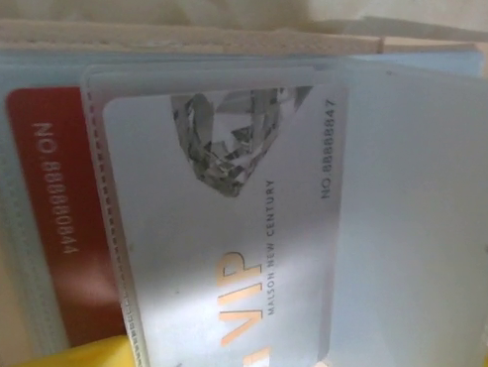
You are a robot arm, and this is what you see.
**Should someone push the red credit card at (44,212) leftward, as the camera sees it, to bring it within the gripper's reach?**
no

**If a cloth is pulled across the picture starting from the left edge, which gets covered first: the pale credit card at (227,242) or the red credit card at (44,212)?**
the red credit card

